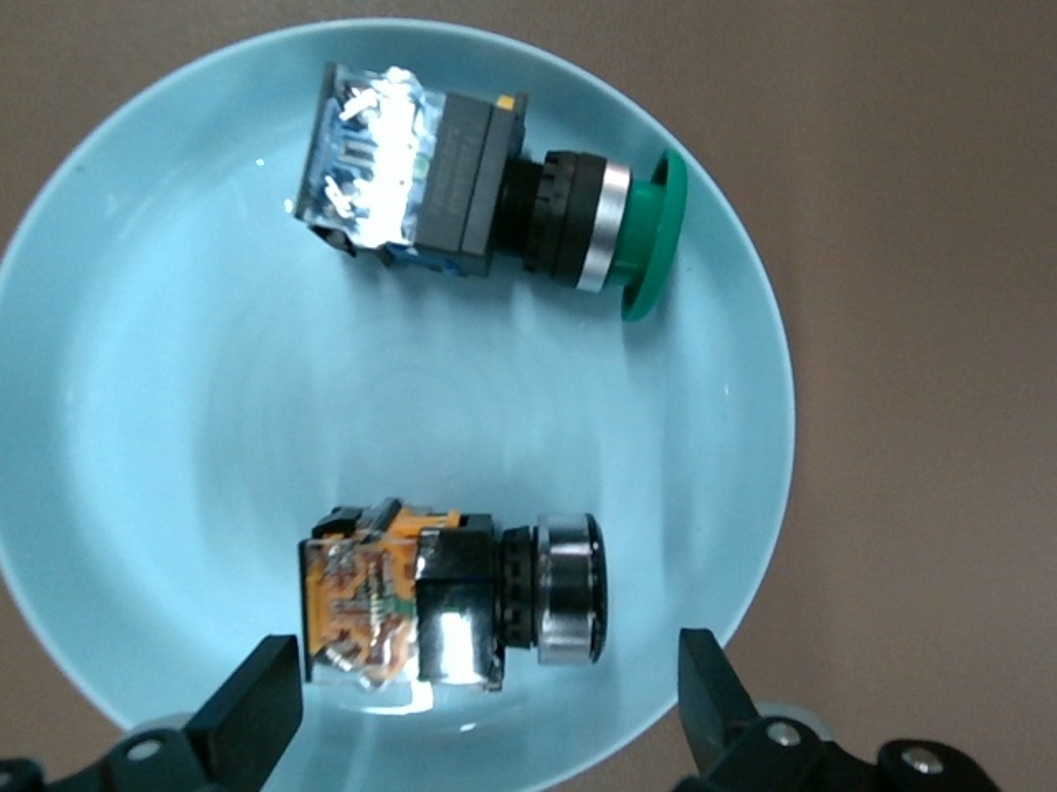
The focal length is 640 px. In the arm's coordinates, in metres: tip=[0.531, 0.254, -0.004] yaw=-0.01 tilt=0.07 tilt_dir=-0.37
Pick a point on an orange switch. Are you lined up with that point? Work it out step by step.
Orange switch: at (446, 609)
Where the gripper would land: (493, 644)
Offset right in the image ≈ -0.009 m
Offset up in the image ≈ 0.021 m
Image right, in the arm's axes = (cos(yaw), sin(yaw)) = (cos(-0.01), sin(-0.01)) = (1.000, -0.010)
Image up, in the arm's axes = (-sin(yaw), cos(yaw)) = (0.010, 1.000)
Move = offset right × image right + offset up × image up = -0.009 × (1.000, -0.010) + 0.021 × (0.010, 1.000) = (-0.009, 0.021) m
New position = tip + move = (0.531, 0.254) + (-0.009, 0.021) = (0.522, 0.275) m
Length of the move = √((-0.009)² + 0.021²) = 0.023 m
Lined up (within 0.02 m)? 0.023 ≥ 0.02, so no
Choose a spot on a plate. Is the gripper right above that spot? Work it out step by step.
Plate: at (151, 396)
Where the gripper would land: (493, 644)
Offset right in the image ≈ -0.082 m
Offset up in the image ≈ 0.066 m
Image right, in the arm's axes = (cos(yaw), sin(yaw)) = (cos(-0.01), sin(-0.01)) = (1.000, -0.010)
Image up, in the arm's axes = (-sin(yaw), cos(yaw)) = (0.010, 1.000)
Move = offset right × image right + offset up × image up = -0.082 × (1.000, -0.010) + 0.066 × (0.010, 1.000) = (-0.081, 0.067) m
New position = tip + move = (0.531, 0.254) + (-0.081, 0.067) = (0.450, 0.321) m
Length of the move = √((-0.081)² + 0.067²) = 0.105 m
Lined up (within 0.02 m)? 0.105 ≥ 0.02, so no
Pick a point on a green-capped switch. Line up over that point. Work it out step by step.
Green-capped switch: at (481, 180)
Where the gripper would land: (493, 644)
Offset right in the image ≈ 0.001 m
Offset up in the image ≈ 0.111 m
Image right, in the arm's axes = (cos(yaw), sin(yaw)) = (cos(-0.01), sin(-0.01)) = (1.000, -0.010)
Image up, in the arm's axes = (-sin(yaw), cos(yaw)) = (0.010, 1.000)
Move = offset right × image right + offset up × image up = 0.001 × (1.000, -0.010) + 0.111 × (0.010, 1.000) = (0.002, 0.111) m
New position = tip + move = (0.531, 0.254) + (0.002, 0.111) = (0.533, 0.365) m
Length of the move = √(0.002² + 0.111²) = 0.111 m
Lined up before the move (within 0.02 m)? 0.111 ≥ 0.02, so no
